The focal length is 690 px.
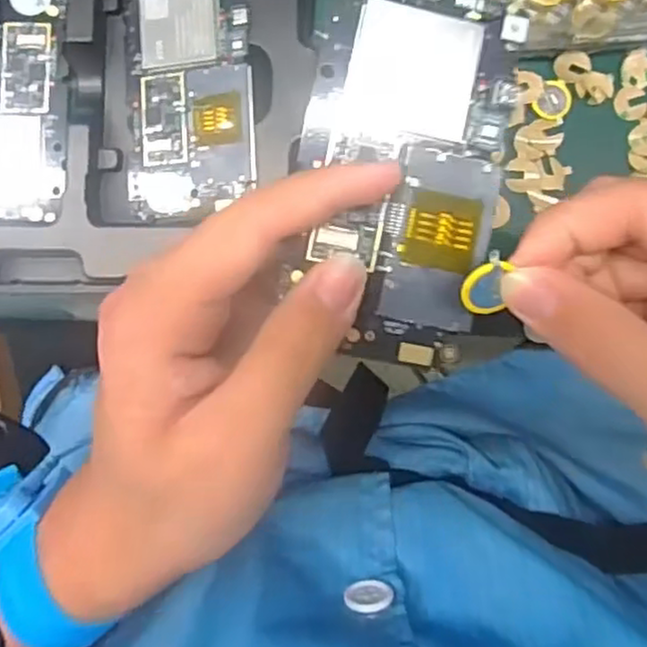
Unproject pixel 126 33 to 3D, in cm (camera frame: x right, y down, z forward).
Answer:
(-9.9, -14.7, 33.2)

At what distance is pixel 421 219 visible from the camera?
0.224 meters

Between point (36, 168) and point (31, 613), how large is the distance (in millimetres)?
197

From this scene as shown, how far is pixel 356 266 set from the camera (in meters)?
0.216

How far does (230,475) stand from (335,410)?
261 millimetres

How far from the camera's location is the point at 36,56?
33.1 centimetres

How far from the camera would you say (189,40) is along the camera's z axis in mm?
323

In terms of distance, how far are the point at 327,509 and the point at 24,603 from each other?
14.1 cm

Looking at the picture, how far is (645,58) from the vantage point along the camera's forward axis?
0.334 meters

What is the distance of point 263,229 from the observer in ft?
0.668

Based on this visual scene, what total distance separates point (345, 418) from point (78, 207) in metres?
0.220

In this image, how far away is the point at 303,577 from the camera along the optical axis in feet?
1.007

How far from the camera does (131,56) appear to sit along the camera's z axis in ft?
1.097

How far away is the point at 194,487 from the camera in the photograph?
213mm

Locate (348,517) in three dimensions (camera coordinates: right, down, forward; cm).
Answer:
(1.2, 8.8, 34.4)

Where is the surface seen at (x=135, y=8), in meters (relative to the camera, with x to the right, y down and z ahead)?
(-0.094, -0.159, 0.328)
